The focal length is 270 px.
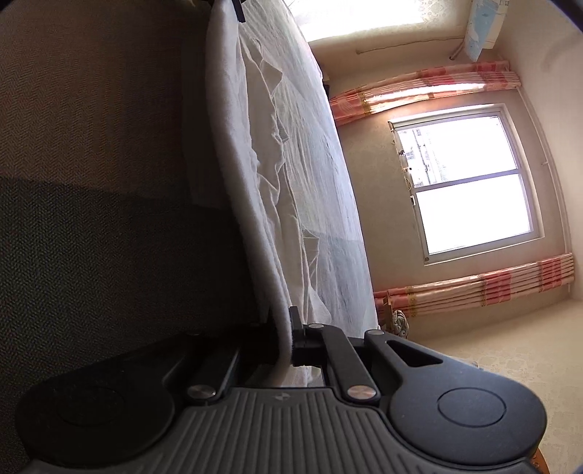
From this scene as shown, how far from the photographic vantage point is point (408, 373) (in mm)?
61

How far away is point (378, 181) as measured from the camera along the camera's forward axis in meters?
2.33

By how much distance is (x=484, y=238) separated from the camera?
205.8cm

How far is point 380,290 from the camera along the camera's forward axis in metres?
2.32

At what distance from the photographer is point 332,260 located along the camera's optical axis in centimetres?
49.5

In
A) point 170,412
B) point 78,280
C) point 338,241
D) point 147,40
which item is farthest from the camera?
point 338,241

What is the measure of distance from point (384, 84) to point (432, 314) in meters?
2.21

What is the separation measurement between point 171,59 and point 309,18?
7.333 feet

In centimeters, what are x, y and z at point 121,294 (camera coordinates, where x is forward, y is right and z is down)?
(10.6, -7.2, 1.9)

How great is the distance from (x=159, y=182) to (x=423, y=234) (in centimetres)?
248.2

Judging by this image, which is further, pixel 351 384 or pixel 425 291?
pixel 425 291

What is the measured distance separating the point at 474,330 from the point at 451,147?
1750mm

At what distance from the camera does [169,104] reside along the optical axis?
0.505ft

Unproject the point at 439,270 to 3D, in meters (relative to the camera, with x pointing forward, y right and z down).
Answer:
(2.153, 1.419, 0.176)

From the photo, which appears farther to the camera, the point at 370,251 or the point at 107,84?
the point at 370,251

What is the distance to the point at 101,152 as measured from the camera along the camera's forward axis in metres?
0.10

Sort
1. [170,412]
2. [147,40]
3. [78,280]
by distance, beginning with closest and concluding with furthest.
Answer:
[170,412] < [78,280] < [147,40]

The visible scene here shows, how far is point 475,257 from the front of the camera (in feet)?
6.67

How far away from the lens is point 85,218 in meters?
0.09

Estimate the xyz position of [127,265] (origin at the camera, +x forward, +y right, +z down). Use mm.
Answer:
(112, -72, 7)

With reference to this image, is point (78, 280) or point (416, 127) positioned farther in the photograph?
point (416, 127)

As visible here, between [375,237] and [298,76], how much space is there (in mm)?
1935

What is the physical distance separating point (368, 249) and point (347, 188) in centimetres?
142.1
